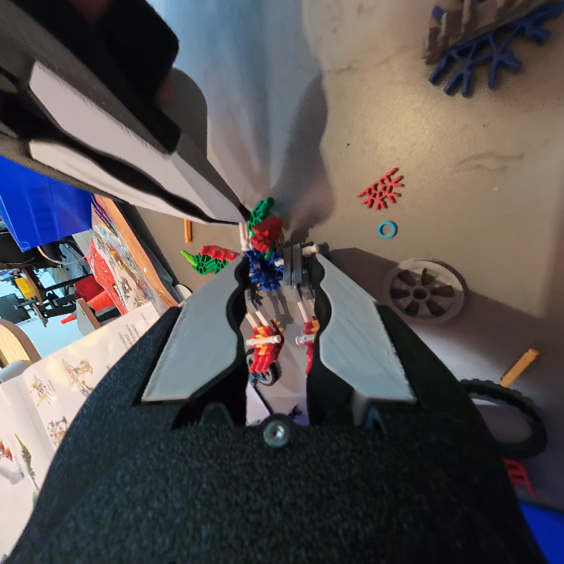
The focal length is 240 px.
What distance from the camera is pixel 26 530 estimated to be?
1.66 inches

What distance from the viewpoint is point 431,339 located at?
140 mm

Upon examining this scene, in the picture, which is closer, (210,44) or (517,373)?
(517,373)

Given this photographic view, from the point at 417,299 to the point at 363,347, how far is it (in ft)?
0.238

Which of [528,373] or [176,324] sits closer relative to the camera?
[176,324]

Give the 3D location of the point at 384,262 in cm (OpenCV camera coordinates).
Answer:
(6.1, -1.2, 14.0)

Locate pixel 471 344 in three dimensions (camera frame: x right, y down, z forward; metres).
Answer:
(0.102, 0.034, 0.128)

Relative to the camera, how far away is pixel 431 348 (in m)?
0.142

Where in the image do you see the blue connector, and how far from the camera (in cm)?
[264, 271], 16.2 cm

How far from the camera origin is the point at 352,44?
0.110 meters

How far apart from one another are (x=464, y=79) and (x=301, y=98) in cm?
7.8

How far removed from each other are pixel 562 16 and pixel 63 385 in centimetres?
31.6

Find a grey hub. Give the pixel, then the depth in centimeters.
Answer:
[424, 294], 13.1 centimeters

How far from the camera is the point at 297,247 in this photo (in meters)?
0.153

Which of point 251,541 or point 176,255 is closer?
point 251,541

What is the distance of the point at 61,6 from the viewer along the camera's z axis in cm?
6.3

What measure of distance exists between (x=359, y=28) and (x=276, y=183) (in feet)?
0.273

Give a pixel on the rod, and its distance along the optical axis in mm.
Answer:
[243, 236], 159 mm

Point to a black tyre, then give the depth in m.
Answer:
(503,421), 0.132 m

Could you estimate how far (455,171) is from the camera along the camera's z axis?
10.6 centimetres

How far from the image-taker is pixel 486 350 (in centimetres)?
12.5
